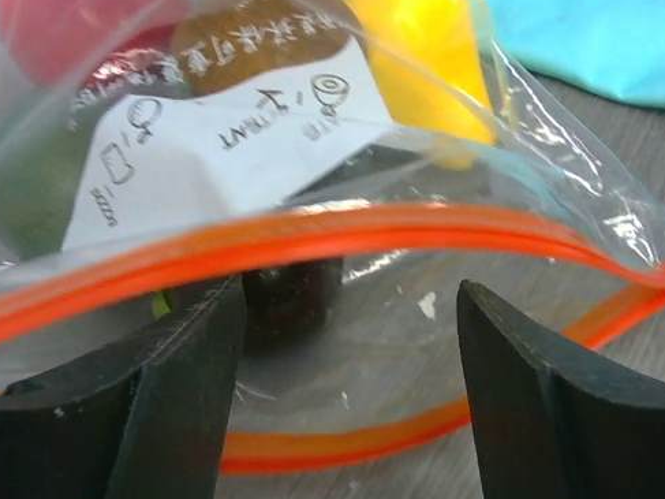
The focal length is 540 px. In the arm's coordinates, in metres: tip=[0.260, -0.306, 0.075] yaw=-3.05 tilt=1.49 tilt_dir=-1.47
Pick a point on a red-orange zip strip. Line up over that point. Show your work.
Red-orange zip strip: at (225, 249)
Going straight down, the gripper lands at: (350, 288)
Error right in the picture ≈ -0.019 m
Error up in the picture ≈ -0.019 m (measured parallel to the ground, though from here the point appears above the landing spot)
Picture right, in the arm's axes = (cos(yaw), sin(yaw)) = (cos(-3.05), sin(-3.05)) = (-0.996, -0.091)
Picture up, in the arm's axes = (-sin(yaw), cos(yaw)) = (0.091, -0.996)
Move = error right × picture right + error up × picture up = -0.019 × (-0.996, -0.091) + (-0.019) × (0.091, -0.996) = (0.017, 0.021) m
Goal = tip + move = (0.260, -0.306) + (0.017, 0.021) = (0.277, -0.285) m
Length of the move = √(0.017² + 0.021²) = 0.027 m
Lined up already (within 0.02 m)? 0.027 ≥ 0.02, so no
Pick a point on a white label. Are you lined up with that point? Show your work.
White label: at (171, 164)
Going straight down, the gripper lands at: (350, 288)
Error right in the picture ≈ -0.039 m
Error up in the picture ≈ 0.011 m
Picture right, in the arm's axes = (cos(yaw), sin(yaw)) = (cos(-3.05), sin(-3.05)) = (-0.996, -0.091)
Picture up, in the arm's axes = (-sin(yaw), cos(yaw)) = (0.091, -0.996)
Move = error right × picture right + error up × picture up = -0.039 × (-0.996, -0.091) + 0.011 × (0.091, -0.996) = (0.040, -0.007) m
Goal = tip + move = (0.260, -0.306) + (0.040, -0.007) = (0.300, -0.313) m
Length of the move = √(0.040² + (-0.007)²) = 0.041 m
Lined up (within 0.02 m)? 0.041 ≥ 0.02, so no
